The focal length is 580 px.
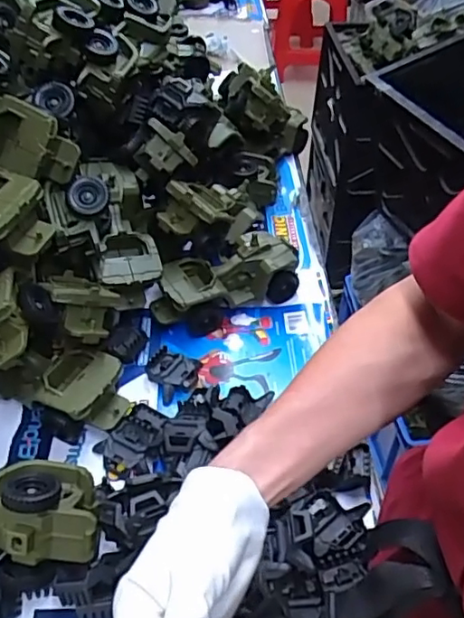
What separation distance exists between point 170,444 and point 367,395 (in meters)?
0.240

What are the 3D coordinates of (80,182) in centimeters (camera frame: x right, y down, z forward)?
(-15.7, -13.1, 59.1)

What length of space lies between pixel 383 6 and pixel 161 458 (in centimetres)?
202.5

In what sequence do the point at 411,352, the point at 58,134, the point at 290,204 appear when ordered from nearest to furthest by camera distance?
the point at 411,352 → the point at 58,134 → the point at 290,204

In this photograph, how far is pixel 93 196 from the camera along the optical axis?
0.596 meters

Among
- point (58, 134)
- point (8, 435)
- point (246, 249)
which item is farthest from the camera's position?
point (246, 249)

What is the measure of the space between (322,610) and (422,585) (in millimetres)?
180

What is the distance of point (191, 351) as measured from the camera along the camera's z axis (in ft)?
2.249

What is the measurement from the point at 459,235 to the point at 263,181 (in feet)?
1.782

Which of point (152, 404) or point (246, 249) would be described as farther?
point (246, 249)

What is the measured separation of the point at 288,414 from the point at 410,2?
6.996 ft

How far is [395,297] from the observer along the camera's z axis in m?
0.409

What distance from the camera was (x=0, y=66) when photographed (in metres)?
0.619

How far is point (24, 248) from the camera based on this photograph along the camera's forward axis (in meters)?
0.528

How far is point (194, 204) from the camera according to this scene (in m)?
0.668

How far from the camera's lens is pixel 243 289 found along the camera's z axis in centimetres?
72.3

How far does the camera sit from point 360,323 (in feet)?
1.342

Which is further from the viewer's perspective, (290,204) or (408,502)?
(290,204)

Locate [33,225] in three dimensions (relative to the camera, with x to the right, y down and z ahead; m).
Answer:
(-0.185, -0.078, 0.534)

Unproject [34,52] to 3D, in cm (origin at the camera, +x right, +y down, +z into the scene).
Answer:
(-21.1, -27.4, 60.7)

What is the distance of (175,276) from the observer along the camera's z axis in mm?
684

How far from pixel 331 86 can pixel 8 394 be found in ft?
4.068
